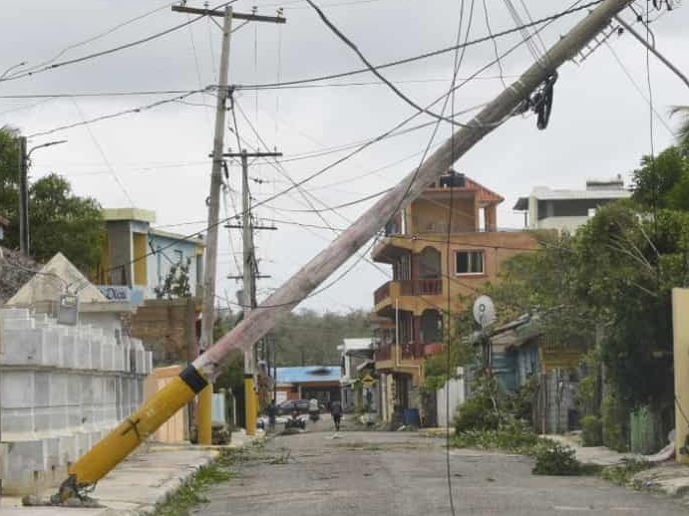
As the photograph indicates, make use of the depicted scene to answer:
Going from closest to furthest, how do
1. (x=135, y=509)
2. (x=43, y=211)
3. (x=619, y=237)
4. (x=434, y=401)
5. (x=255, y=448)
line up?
1. (x=135, y=509)
2. (x=619, y=237)
3. (x=255, y=448)
4. (x=43, y=211)
5. (x=434, y=401)

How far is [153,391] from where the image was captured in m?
49.9

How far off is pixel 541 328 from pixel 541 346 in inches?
162

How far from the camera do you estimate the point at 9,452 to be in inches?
1008

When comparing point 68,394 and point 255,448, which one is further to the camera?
point 255,448

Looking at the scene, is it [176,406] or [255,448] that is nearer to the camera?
[176,406]

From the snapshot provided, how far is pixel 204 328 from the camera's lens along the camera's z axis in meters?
49.0

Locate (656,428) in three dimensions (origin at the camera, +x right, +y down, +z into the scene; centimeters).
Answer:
(605, 331, 3625)

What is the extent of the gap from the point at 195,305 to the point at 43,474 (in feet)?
112

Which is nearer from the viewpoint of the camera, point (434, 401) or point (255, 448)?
point (255, 448)

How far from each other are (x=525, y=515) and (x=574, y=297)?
71.4 feet

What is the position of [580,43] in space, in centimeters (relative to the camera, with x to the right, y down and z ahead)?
(305, -277, 2385)

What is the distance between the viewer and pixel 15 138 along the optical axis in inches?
2320

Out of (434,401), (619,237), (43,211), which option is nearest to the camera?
(619,237)

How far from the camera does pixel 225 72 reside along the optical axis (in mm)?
48793

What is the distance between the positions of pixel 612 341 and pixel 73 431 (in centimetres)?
1177

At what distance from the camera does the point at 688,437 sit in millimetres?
32606

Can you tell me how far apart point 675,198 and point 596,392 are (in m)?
6.91

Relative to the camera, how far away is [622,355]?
121ft

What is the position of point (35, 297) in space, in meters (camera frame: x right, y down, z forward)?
(-6.38, 0.81, 38.63)

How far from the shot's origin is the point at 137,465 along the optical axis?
37150 mm

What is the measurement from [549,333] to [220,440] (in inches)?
402

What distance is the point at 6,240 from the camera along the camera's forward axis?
63069 mm
